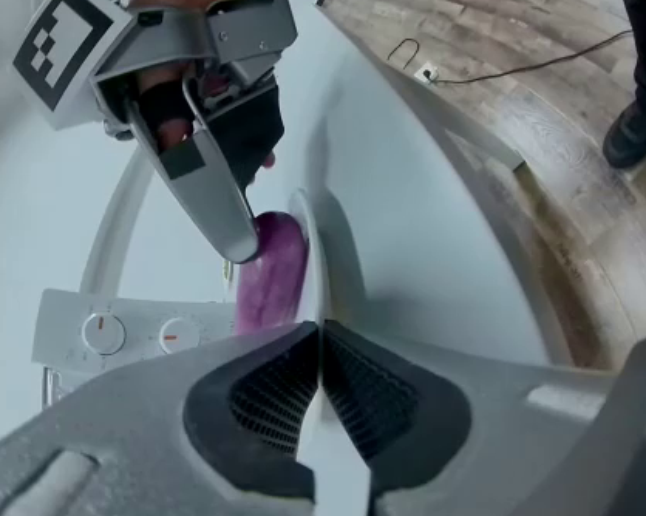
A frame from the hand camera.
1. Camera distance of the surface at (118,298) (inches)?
8.2
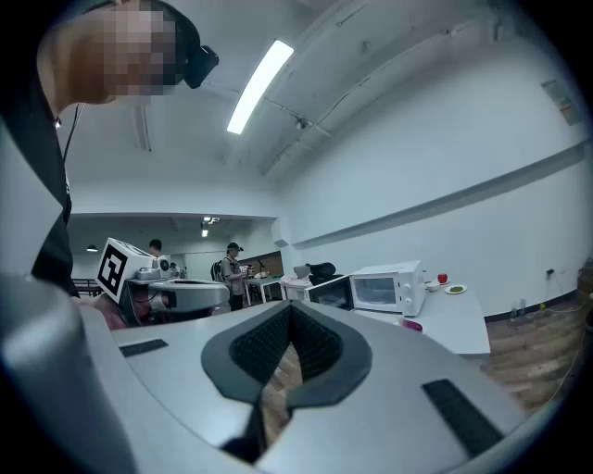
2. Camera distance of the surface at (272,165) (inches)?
110.1
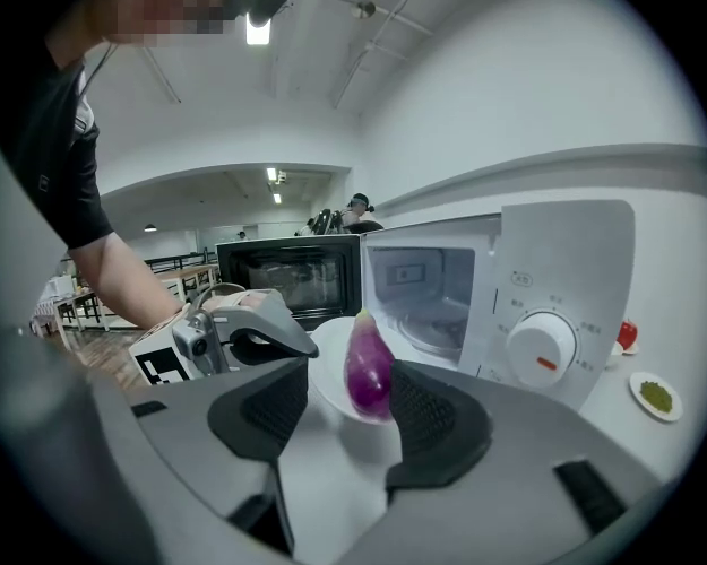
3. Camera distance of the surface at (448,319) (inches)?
15.1
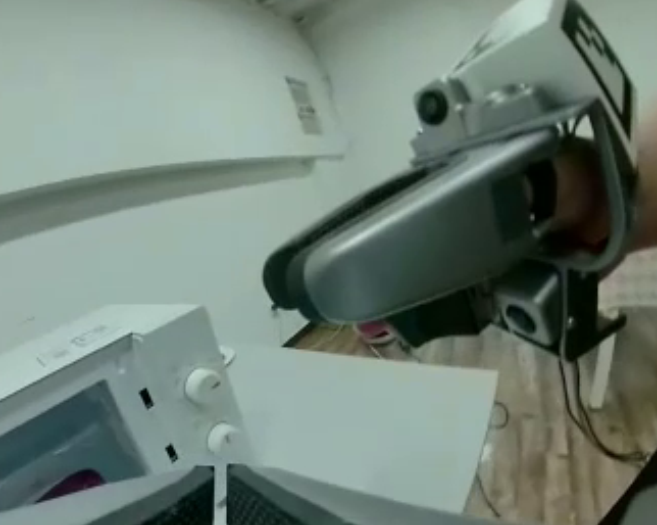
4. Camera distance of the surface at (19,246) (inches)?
32.3
